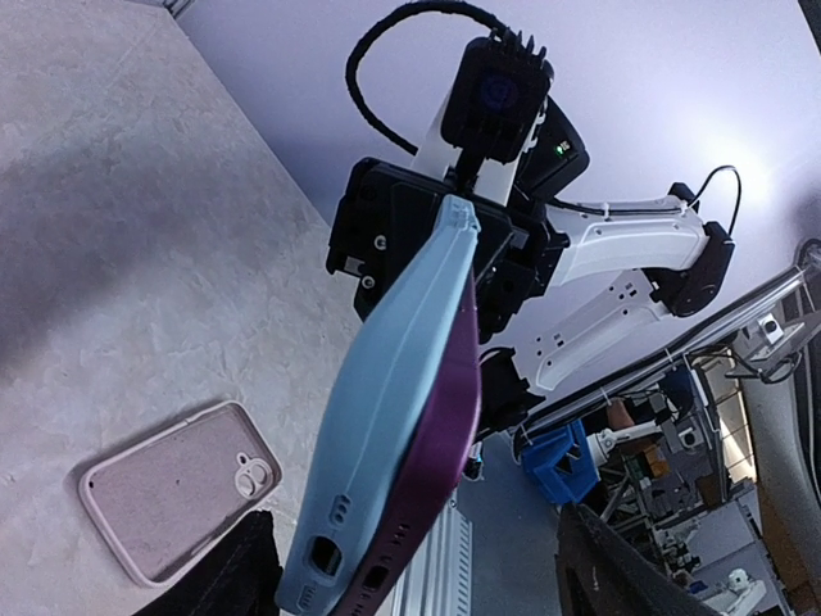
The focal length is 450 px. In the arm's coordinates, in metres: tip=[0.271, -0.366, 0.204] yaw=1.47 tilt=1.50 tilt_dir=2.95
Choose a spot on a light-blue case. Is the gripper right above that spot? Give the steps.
Light-blue case: at (386, 379)
Where the gripper would land: (105, 608)
Offset right in the picture ≈ -0.045 m (measured parallel to the ground, though from here the point appears right of the landing spot)
Offset up in the picture ≈ -0.007 m (measured parallel to the ground, though from here the point appears above the landing spot)
Picture right, in the arm's axes = (cos(yaw), sin(yaw)) = (cos(1.47), sin(1.47)) = (0.101, 0.995)
Picture up, in the arm's axes = (-sin(yaw), cos(yaw)) = (-0.995, 0.101)
Move = offset right * picture right + offset up * picture up = -0.045 * (0.101, 0.995) + (-0.007) * (-0.995, 0.101) = (0.002, -0.045) m
Goal = tip + move = (0.271, -0.366) + (0.002, -0.045) = (0.273, -0.411) m
Length of the move = sqrt(0.002^2 + (-0.045)^2) = 0.045 m
Lined up (within 0.02 m)? 0.045 >= 0.02, so no
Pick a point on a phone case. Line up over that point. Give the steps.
Phone case: at (163, 499)
Where the gripper would land: (105, 608)
Offset right in the picture ≈ 0.008 m
Offset up in the picture ≈ 0.077 m
Picture right, in the arm's axes = (cos(yaw), sin(yaw)) = (cos(1.47), sin(1.47)) = (0.101, 0.995)
Picture up, in the arm's axes = (-sin(yaw), cos(yaw)) = (-0.995, 0.101)
Move = offset right * picture right + offset up * picture up = 0.008 * (0.101, 0.995) + 0.077 * (-0.995, 0.101) = (-0.076, 0.016) m
Goal = tip + move = (0.271, -0.366) + (-0.076, 0.016) = (0.195, -0.350) m
Length of the move = sqrt((-0.076)^2 + 0.016^2) = 0.078 m
Already lined up (within 0.02 m)? 0.078 >= 0.02, so no
